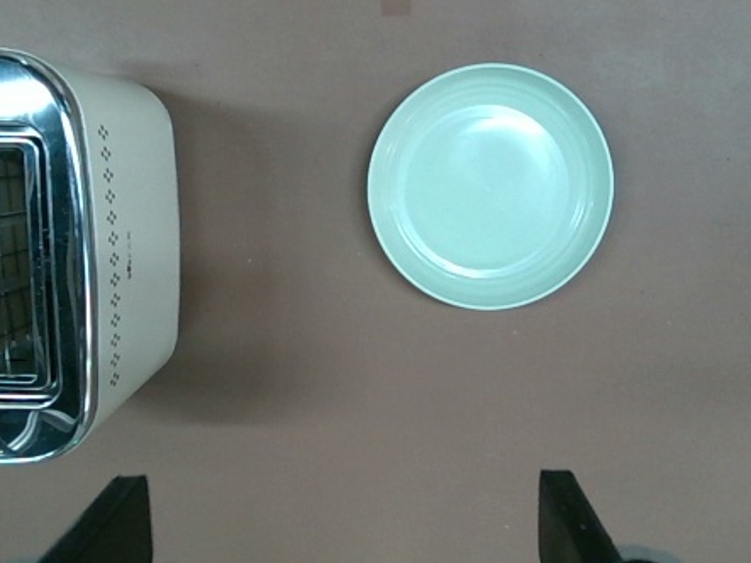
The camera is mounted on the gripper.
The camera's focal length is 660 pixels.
The along-axis distance from the fingertips to the toaster works out to 24.8 cm.
Laterally, the toaster lies away from the gripper tips by 22.7 cm left.
The gripper's vertical error to the toaster, expressed in its own frame, is 6.6 cm up.
The lateral move that lines the hand up with the pale mint-green plate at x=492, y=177 is 9.4 cm right.
The forward distance from the fingertips along the gripper's pointing direction to the pale mint-green plate is 38.9 cm.
